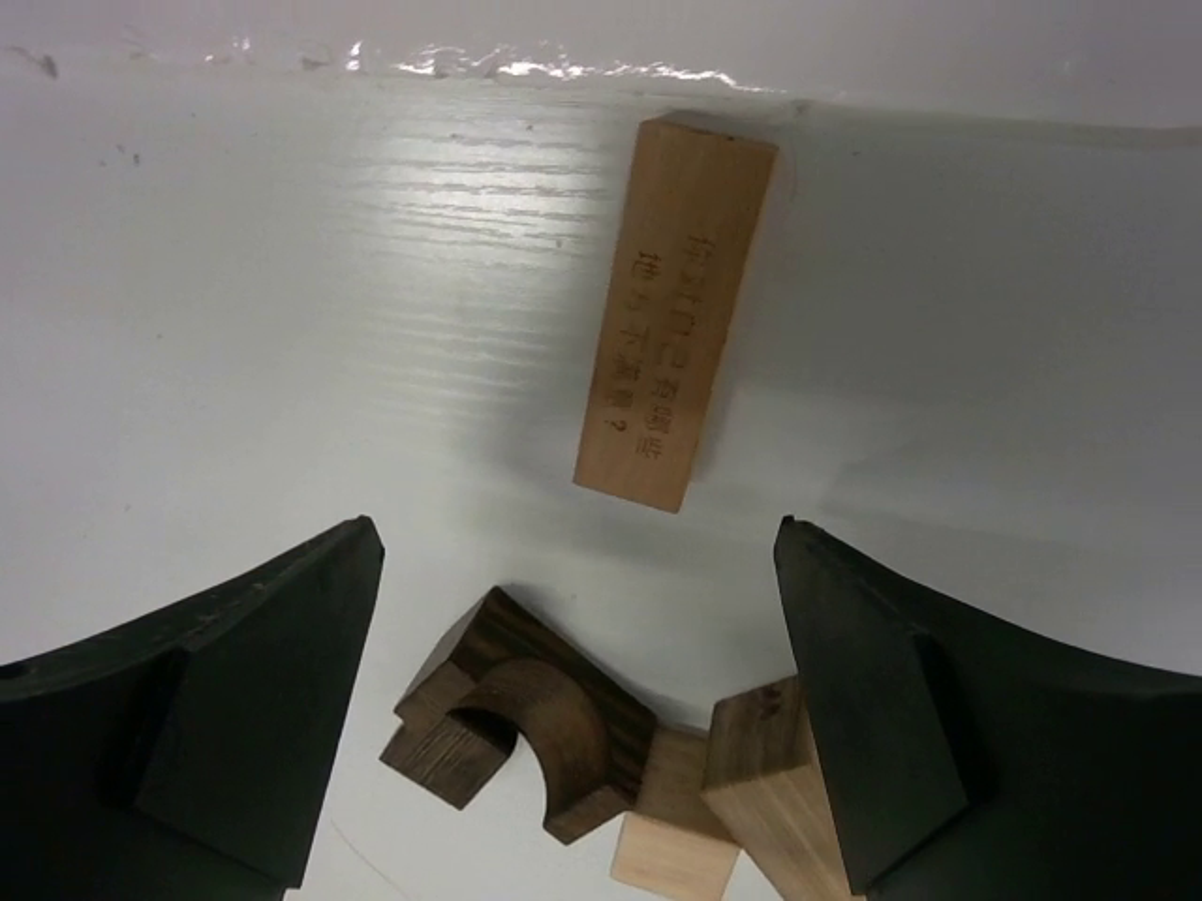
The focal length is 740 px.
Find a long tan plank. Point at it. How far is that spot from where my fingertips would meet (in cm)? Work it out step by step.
Where the fingertips would meet: pixel (574, 543), depth ~ 14.9 cm
Long tan plank: pixel (699, 183), depth ~ 12.7 cm
Ahead = object depth - fingertip depth = 12.7 - 14.9 = -2.2 cm
Right of the fingertips ~ 2.3 cm
Down from the fingertips ~ -6.5 cm
Total distance = sqrt(ahead**2 + right**2 + down**2) = sqrt((-2.2)**2 + 2.3**2 + (-6.5)**2) = 7.2 cm
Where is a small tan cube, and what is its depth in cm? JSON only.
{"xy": [678, 853], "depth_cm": 18.2}
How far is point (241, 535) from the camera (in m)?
0.21
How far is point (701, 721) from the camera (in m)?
0.20
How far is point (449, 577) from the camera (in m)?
0.20
